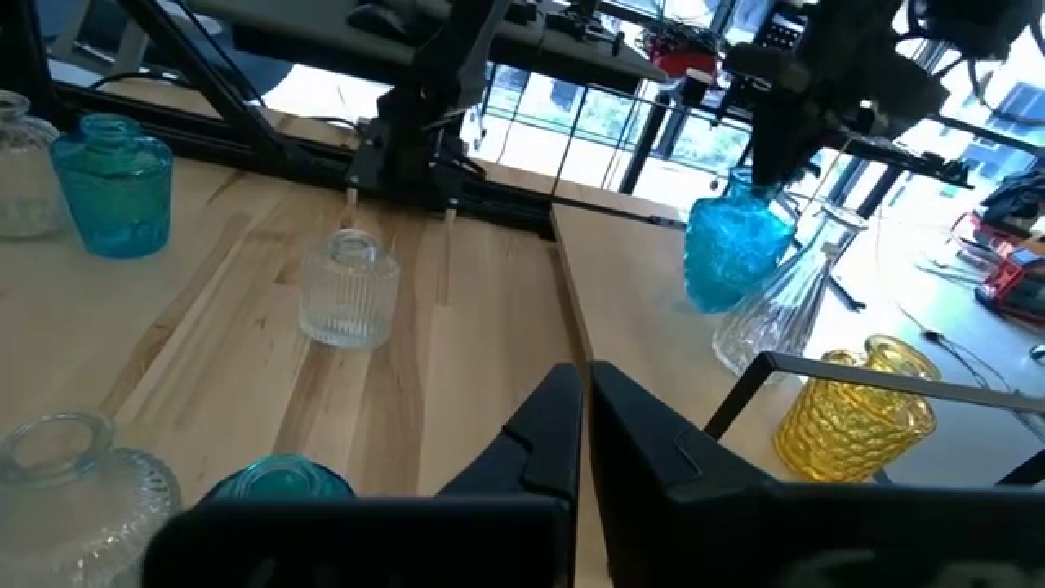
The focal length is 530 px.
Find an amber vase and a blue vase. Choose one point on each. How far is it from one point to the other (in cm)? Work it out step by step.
Amber vase: pixel (851, 425), depth: about 33.1 cm
Blue vase: pixel (115, 164), depth: about 36.6 cm
Difference in the image plane: about 52.3 cm
Depth difference = 36.6 - 33.1 = 3.5 cm
Straight-line distance = sqrt(difference in the image plane^2 + depth difference^2) = sqrt(52.3^2 + 3.5^2) = 52.4 cm
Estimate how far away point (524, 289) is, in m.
0.532
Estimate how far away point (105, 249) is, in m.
0.395
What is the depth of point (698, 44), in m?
2.354
